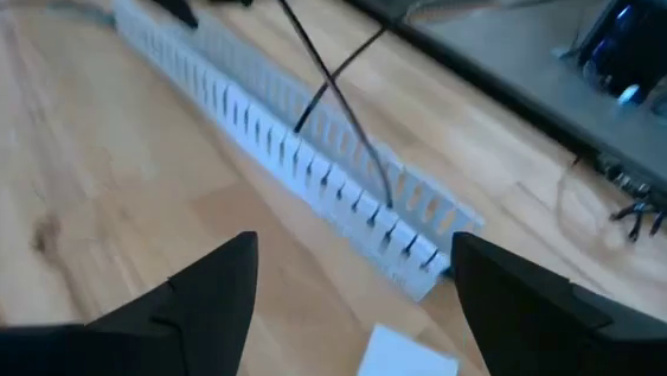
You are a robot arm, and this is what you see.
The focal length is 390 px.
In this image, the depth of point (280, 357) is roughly 210 mm.
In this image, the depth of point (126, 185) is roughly 270 mm.
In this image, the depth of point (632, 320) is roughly 63 mm.
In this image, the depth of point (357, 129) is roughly 310 mm.
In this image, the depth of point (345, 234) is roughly 275 mm.
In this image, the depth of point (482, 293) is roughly 92 mm.
